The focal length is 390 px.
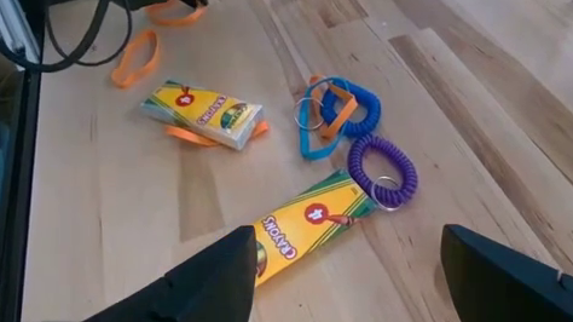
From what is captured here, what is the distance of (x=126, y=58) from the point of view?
0.388 m

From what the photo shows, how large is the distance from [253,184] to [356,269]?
0.096 meters

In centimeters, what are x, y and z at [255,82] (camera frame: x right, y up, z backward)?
(-2.6, 6.8, -34.8)

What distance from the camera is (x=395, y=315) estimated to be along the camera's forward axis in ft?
0.707

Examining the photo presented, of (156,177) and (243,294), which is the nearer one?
(243,294)

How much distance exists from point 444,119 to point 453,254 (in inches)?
8.77

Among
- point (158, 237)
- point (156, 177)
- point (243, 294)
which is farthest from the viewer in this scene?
point (156, 177)

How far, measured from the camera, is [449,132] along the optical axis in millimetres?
285

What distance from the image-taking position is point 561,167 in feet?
0.832

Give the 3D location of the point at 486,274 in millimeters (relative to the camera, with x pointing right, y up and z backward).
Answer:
(42, -24, -78)

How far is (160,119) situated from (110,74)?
3.64 inches

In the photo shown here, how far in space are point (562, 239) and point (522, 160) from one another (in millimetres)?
61

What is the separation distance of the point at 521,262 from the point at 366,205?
175 mm

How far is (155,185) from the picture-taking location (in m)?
0.297

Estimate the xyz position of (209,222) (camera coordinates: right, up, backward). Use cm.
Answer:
(-5.2, -4.2, -27.1)

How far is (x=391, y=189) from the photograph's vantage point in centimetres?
25.9

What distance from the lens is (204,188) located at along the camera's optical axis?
289 millimetres

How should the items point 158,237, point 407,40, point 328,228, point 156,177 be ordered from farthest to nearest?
point 407,40
point 156,177
point 158,237
point 328,228

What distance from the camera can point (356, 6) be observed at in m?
0.394

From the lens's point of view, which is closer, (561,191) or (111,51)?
(561,191)

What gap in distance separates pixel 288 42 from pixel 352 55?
0.064 metres

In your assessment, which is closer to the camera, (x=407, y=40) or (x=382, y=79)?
(x=382, y=79)

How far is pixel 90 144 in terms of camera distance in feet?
1.088
